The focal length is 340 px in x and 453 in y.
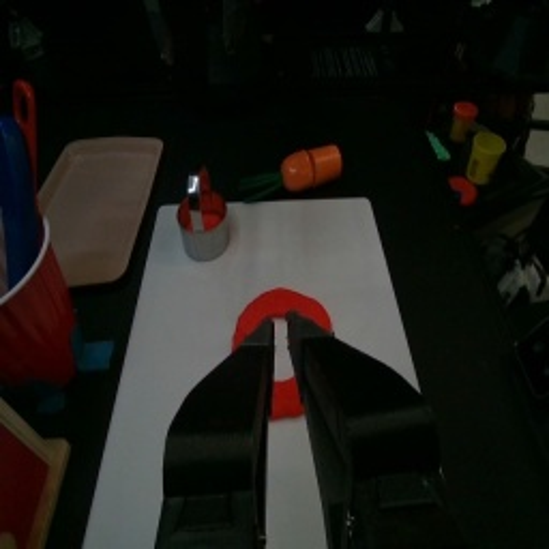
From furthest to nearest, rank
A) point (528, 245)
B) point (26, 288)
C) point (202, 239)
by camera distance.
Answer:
point (528, 245), point (202, 239), point (26, 288)

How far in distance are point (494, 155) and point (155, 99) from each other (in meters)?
0.647

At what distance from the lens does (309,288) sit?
1.143 feet

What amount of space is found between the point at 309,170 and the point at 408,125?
0.642 feet

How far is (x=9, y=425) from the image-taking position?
21.7 centimetres

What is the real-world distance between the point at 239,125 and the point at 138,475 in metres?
0.386

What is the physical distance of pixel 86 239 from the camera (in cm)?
39.7

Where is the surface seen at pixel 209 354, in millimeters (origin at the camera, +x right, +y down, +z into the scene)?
(-62, 54, 313)

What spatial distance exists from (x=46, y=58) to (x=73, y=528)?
679mm

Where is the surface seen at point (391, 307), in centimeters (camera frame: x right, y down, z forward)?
(11.5, 2.3, 33.4)

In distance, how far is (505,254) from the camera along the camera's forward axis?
2.789 feet

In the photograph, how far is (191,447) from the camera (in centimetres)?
7.0

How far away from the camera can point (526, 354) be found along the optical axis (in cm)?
29.3

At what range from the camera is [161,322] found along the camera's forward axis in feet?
1.090

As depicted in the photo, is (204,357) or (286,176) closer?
(204,357)

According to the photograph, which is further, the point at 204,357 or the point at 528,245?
the point at 528,245

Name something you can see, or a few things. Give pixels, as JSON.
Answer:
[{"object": "ring", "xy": [279, 327]}]

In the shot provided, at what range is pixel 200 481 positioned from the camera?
6.9 cm
